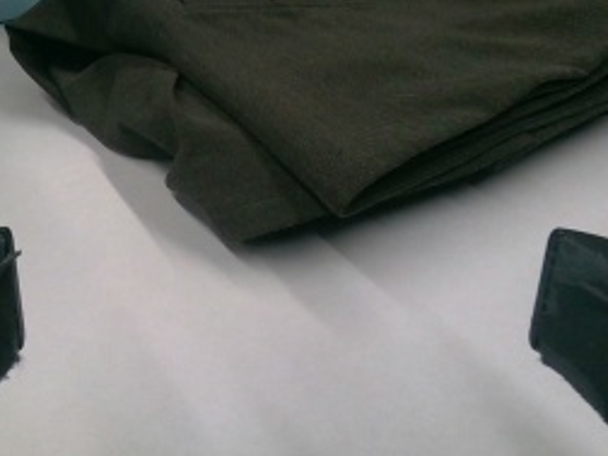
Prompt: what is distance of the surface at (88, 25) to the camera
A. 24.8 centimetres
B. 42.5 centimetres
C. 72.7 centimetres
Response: A.

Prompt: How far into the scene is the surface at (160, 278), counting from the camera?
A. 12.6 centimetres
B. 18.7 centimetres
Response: B.

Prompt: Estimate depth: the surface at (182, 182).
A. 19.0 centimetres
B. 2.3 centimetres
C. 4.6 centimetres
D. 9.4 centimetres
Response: A.

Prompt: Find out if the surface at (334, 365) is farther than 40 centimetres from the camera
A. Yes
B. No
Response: B.

